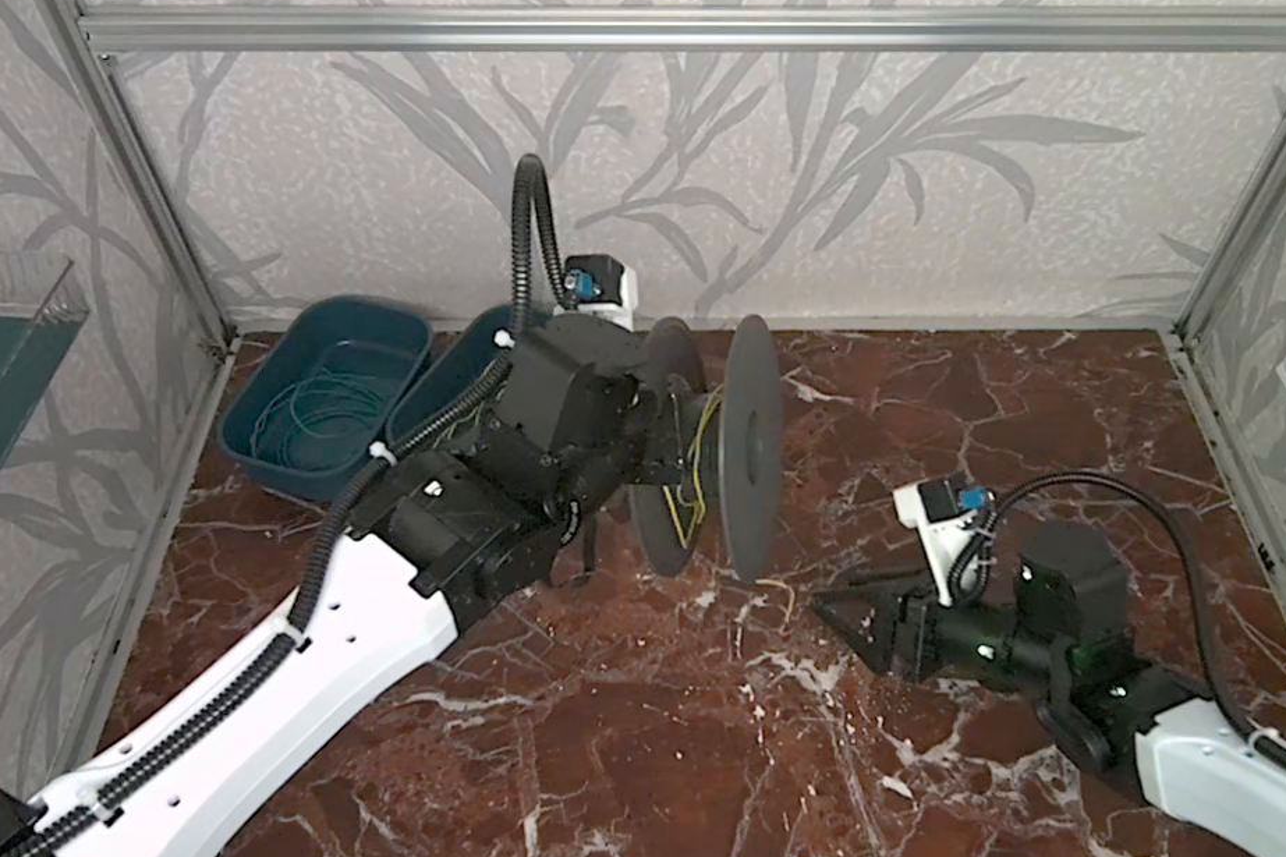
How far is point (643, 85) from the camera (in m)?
1.035
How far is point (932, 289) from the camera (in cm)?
125.0
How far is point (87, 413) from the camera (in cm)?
102.1
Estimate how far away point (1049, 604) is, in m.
0.674
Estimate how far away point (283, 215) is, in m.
1.159
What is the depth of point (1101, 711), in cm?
63.5
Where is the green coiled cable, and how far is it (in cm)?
(319, 418), 114.7 cm
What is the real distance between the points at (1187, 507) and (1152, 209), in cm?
34.2
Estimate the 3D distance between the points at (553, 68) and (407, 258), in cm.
30.7
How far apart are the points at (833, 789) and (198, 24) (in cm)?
90.4
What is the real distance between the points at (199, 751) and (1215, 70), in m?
1.081
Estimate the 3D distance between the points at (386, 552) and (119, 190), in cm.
78.7
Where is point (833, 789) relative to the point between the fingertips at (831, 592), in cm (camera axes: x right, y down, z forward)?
1.2, 17.9, 5.6
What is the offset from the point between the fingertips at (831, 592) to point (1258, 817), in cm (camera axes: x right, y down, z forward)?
18.0, 7.0, -28.6
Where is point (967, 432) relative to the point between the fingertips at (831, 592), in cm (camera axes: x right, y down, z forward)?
20.4, -12.5, 31.3
